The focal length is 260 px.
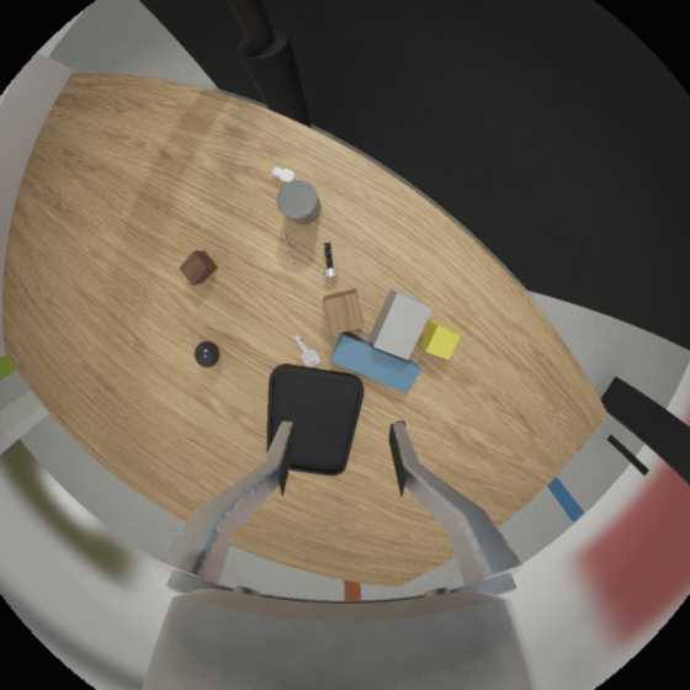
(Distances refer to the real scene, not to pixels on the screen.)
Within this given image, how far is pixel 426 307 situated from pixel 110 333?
0.584 metres

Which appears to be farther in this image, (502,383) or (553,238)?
(553,238)

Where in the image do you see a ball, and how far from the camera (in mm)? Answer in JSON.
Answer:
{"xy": [207, 354], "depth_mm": 362}

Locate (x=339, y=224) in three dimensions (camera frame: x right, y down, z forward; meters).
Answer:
(-0.008, -0.168, 0.343)

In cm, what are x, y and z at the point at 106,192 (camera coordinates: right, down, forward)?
(-45.2, -28.9, 29.4)

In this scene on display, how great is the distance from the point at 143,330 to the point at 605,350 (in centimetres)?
241.2

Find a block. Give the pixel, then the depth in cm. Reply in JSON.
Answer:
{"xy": [399, 324], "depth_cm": 34.1}

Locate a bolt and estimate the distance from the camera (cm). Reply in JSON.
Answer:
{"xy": [329, 261], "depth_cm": 34.6}

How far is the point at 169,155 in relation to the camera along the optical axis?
0.289 meters

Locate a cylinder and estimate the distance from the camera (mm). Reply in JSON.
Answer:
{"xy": [298, 202], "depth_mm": 275}

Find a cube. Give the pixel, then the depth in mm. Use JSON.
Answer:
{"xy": [343, 311], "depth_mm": 337}

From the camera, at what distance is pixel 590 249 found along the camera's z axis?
46.0 centimetres

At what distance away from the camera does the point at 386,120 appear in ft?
1.939

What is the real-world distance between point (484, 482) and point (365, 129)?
114.5 centimetres

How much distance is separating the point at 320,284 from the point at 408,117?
595 millimetres

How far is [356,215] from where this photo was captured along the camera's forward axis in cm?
33.9

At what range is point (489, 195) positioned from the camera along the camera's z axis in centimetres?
65.0

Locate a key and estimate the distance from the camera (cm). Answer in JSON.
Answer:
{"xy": [308, 354], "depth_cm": 40.2}

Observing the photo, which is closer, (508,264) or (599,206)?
(599,206)

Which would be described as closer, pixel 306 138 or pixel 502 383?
pixel 306 138

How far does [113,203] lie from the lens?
304 millimetres

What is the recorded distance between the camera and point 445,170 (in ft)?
2.272

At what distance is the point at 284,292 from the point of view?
1.225 feet
